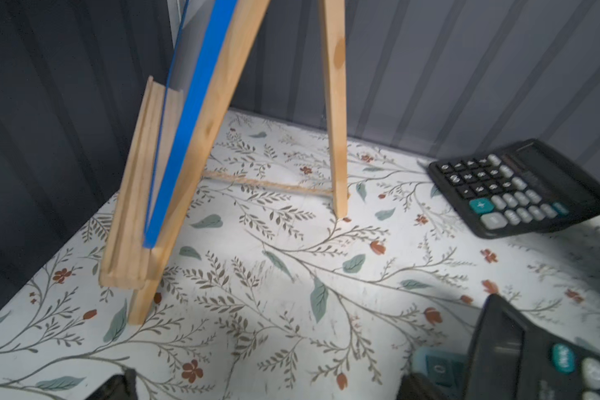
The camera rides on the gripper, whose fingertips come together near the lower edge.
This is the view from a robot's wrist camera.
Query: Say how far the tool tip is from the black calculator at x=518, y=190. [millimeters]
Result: 381
